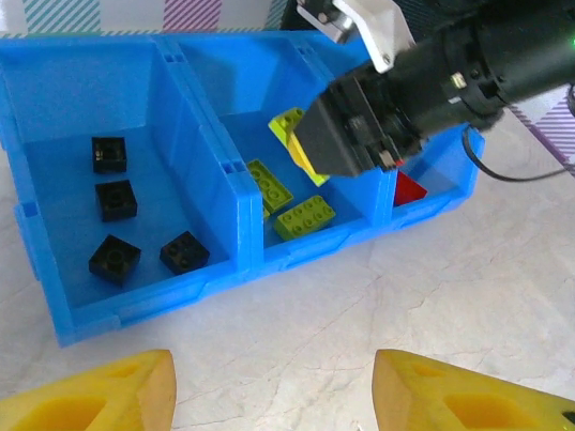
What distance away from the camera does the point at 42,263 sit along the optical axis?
252mm

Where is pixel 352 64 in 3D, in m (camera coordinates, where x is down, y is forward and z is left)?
(-0.197, 0.549, -0.085)

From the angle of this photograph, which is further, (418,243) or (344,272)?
(418,243)

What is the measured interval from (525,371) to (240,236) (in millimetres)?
354

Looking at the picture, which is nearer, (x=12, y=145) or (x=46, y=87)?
(x=12, y=145)

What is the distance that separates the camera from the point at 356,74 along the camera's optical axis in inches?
9.87

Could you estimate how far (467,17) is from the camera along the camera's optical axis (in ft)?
0.75

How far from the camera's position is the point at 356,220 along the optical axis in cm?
42.3

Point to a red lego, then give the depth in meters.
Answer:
(407, 187), 0.522 meters

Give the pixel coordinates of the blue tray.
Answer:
(138, 303)

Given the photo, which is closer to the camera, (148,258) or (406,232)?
(148,258)

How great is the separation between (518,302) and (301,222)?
0.957 feet

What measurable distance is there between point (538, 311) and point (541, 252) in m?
0.10

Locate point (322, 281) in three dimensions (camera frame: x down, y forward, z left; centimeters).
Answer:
(6.9, 43.8, -3.6)

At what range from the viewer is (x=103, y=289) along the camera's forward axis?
35.3 centimetres

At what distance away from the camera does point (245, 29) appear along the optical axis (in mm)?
674

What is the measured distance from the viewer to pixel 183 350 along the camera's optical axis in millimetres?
353

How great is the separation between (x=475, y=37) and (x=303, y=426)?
311mm

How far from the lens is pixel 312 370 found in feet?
1.25
